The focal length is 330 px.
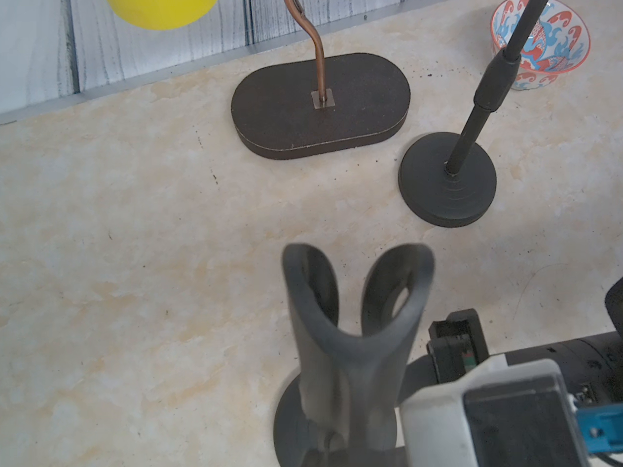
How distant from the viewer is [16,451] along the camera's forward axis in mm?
309

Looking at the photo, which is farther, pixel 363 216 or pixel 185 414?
pixel 363 216

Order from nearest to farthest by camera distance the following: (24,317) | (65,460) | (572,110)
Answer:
(65,460), (24,317), (572,110)

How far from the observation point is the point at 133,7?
9.58 inches

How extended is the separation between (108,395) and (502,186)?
472 millimetres

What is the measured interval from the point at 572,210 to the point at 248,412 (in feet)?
1.37

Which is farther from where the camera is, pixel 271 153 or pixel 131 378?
pixel 271 153

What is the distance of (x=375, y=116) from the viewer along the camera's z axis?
0.41 metres

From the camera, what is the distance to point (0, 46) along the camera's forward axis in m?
0.41

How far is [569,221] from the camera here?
363 mm

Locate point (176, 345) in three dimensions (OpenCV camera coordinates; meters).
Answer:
(-0.133, 0.107, 0.336)

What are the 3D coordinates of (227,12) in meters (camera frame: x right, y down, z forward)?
(-0.103, -0.259, 0.467)

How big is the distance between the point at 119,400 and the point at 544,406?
14.03 inches

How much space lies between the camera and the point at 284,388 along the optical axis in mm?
313

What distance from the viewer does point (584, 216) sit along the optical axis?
365 mm

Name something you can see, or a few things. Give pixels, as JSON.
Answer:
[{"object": "forked black mic clip", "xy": [360, 353]}]

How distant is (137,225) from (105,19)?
220mm

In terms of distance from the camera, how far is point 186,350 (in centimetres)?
33.4
